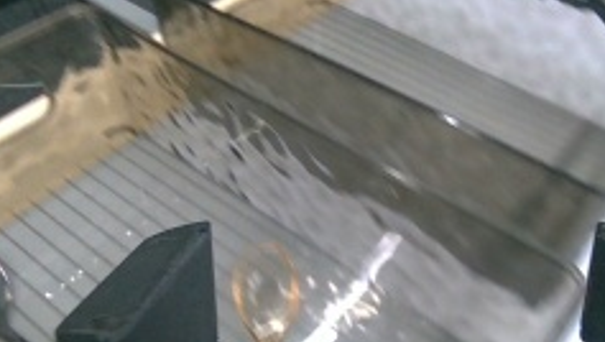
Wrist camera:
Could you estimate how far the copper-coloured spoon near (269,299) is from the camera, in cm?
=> Around 25.2 centimetres.
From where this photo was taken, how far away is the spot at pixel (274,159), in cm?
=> Around 25.6 centimetres.
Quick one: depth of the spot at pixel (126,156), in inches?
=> Around 12.4 inches.
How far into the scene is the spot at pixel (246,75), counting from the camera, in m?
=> Around 0.293 metres.
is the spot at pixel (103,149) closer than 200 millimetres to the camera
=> No.
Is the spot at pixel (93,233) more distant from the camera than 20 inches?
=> No.
